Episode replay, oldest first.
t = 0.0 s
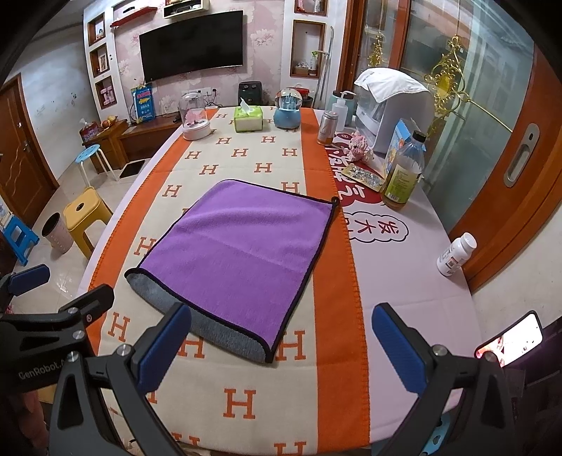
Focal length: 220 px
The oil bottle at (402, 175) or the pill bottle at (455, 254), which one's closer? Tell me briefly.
The pill bottle, by the look of it.
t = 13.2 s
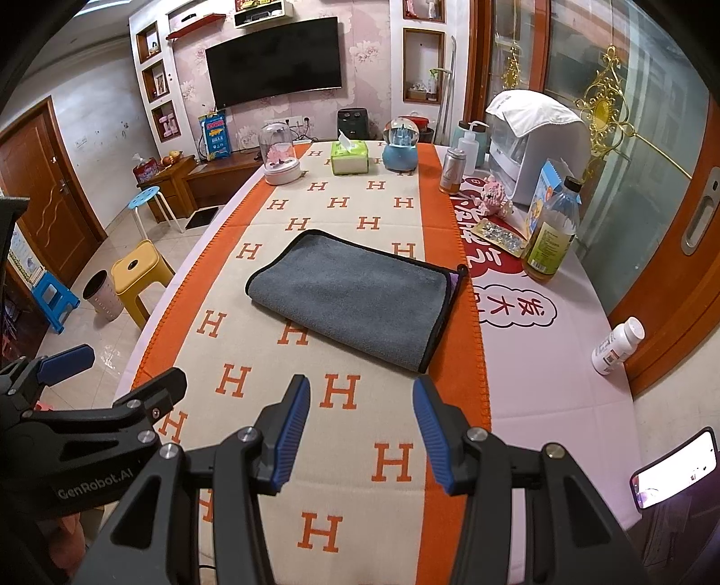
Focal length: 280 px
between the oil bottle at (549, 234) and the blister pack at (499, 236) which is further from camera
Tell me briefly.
The blister pack is further away.
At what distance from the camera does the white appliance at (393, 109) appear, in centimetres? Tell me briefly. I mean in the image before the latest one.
49.7cm.
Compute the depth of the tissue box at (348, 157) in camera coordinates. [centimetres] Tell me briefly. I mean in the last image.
It's 65.0cm away.
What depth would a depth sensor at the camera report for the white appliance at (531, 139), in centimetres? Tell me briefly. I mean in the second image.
The white appliance at (531, 139) sits about 44.4cm away.
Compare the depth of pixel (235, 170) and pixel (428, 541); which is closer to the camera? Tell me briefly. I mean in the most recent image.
Pixel (428, 541) is closest.
